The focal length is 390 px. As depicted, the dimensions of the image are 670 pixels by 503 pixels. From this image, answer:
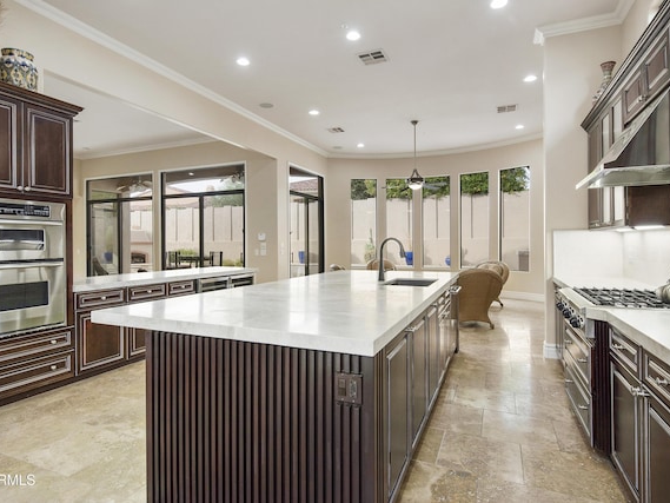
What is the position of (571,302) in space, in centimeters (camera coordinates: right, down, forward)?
(156, 33, 259)

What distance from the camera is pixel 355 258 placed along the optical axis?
9.76 m

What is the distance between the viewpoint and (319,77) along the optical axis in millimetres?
4966

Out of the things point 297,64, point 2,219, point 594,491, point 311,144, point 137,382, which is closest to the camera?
point 594,491

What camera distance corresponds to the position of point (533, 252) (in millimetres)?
8313

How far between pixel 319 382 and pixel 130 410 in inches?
87.2

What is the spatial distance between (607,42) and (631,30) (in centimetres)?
31

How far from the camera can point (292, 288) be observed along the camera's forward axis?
2865 mm

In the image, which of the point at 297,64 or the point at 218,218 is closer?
the point at 297,64

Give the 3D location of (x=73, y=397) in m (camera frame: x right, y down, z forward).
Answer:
(-2.17, 1.21, 3.19)

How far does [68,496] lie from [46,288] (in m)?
1.95

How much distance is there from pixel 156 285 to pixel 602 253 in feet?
15.4

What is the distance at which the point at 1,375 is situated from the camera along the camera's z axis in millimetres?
2924

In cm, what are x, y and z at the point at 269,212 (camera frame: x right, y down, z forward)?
(-120, -70, 702)

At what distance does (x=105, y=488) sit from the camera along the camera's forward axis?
1.99 meters

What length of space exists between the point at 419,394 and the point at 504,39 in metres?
3.76

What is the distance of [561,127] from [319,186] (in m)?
5.92

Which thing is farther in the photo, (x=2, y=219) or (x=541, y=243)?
(x=541, y=243)

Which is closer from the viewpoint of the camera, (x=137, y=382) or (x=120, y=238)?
(x=137, y=382)

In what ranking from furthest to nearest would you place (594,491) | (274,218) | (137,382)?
(274,218), (137,382), (594,491)

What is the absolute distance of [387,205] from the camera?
972 centimetres

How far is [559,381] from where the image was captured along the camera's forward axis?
3.56 metres

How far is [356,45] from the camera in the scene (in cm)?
418
